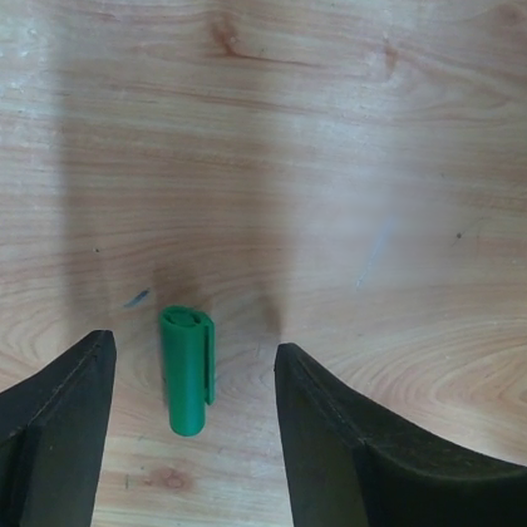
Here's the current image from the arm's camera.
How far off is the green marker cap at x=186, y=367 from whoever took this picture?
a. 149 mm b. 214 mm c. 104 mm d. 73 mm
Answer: a
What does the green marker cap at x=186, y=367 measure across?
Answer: 15 mm
